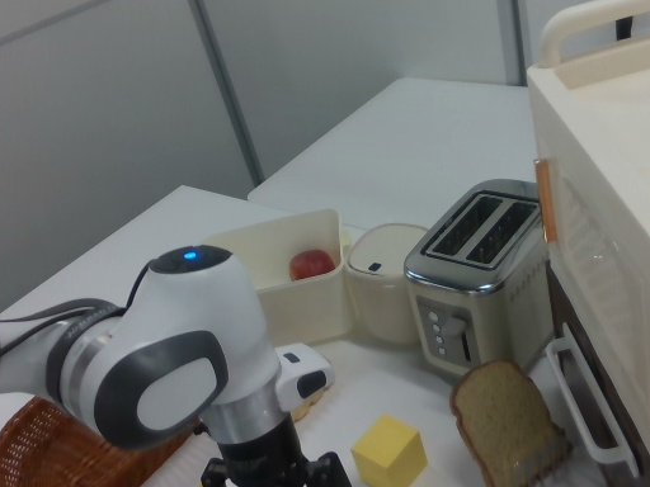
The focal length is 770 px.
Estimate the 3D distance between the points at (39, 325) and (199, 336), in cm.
14.9
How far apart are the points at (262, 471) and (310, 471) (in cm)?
5.4
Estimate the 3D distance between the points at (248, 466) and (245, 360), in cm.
11.8
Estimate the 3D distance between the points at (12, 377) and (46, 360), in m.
0.029
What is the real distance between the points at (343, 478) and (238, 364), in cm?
18.9
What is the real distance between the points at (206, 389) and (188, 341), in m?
0.043
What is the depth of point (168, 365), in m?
0.611
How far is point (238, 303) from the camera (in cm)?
66.2
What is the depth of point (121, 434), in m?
0.604
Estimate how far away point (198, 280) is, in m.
0.637
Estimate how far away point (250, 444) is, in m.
0.720
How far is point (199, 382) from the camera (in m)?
0.629
